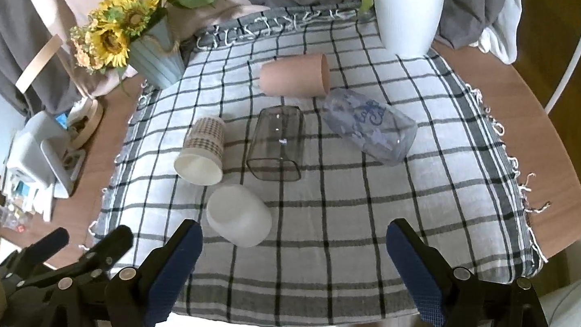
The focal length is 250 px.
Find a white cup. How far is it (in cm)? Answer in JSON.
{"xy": [199, 163], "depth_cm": 32.7}
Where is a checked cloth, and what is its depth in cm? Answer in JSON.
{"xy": [322, 266], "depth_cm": 26.6}
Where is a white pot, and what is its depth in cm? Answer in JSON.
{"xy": [408, 15], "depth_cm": 35.0}
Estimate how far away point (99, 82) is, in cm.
63.6
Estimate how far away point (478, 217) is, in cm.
24.8
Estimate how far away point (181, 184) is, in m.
0.370
